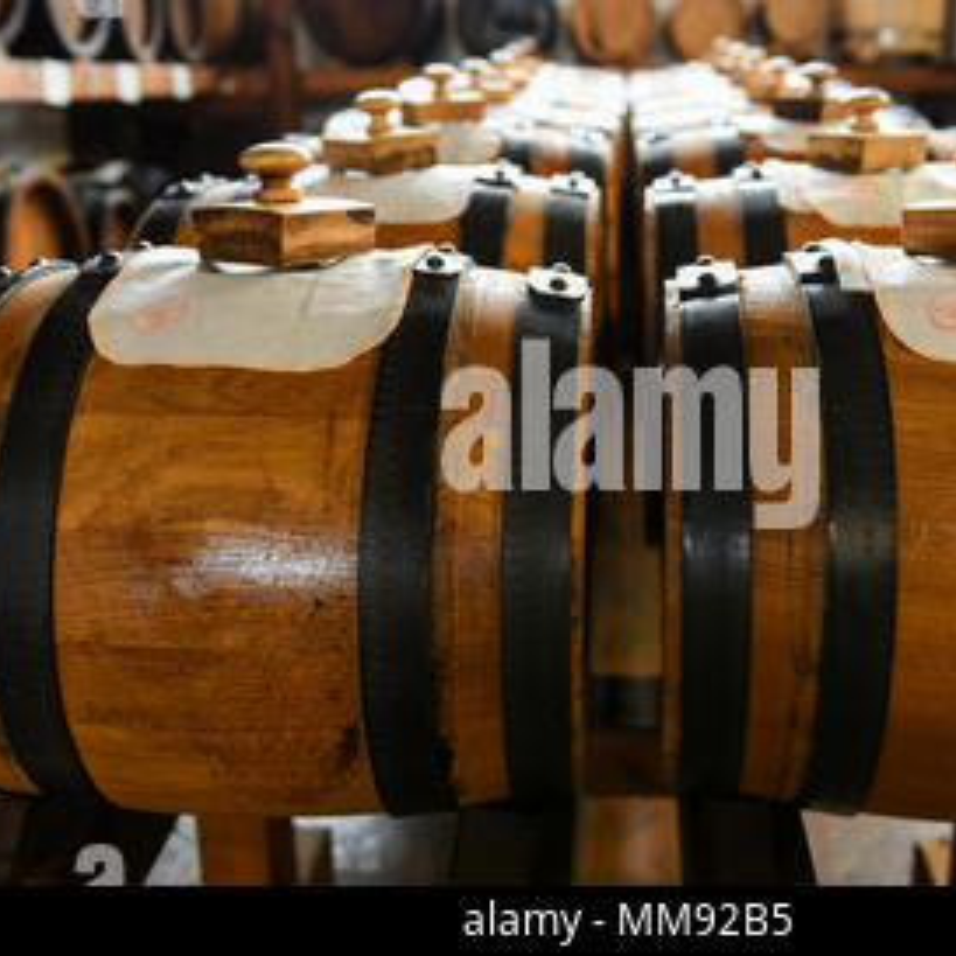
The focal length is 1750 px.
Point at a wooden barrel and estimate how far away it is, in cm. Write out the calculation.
Location: (478, 229)
Edge pixels: (155, 201), (604, 229)
Apparent size = sqrt((604 - 155)^2 + (229 - 201)^2) = 450 px
Actual size ≈ 47.8 cm
Distance = focal length * actual size / apparent size = 1750 * 47.8 / 450 = 185.9 cm
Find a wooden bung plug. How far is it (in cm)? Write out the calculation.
Location: (281, 218)
Edge pixels: (194, 215), (372, 222)
Apparent size = sqrt((372 - 194)^2 + (222 - 215)^2) = 178 px
Actual size ≈ 14.4 cm
Distance = focal length * actual size / apparent size = 1750 * 14.4 / 178 = 141.6 cm
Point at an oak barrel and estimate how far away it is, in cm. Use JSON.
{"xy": [789, 222], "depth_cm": 185.2}
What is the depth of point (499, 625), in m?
1.266
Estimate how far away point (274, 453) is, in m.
1.269
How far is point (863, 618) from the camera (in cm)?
126.6
